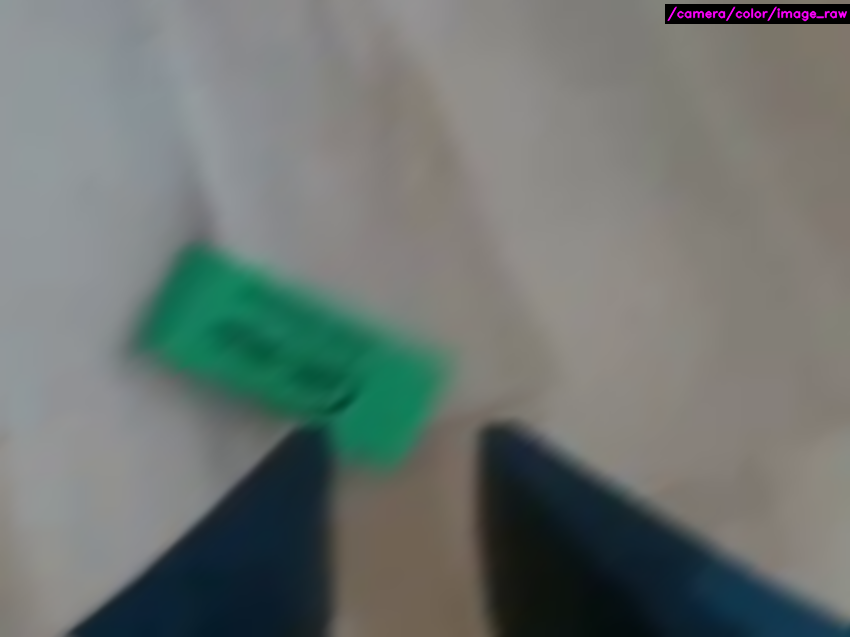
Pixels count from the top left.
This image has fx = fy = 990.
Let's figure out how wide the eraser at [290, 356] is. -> 2.1 cm.
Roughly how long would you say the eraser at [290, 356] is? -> 5.1 cm.
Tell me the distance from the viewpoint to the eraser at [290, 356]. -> 16.1 cm.
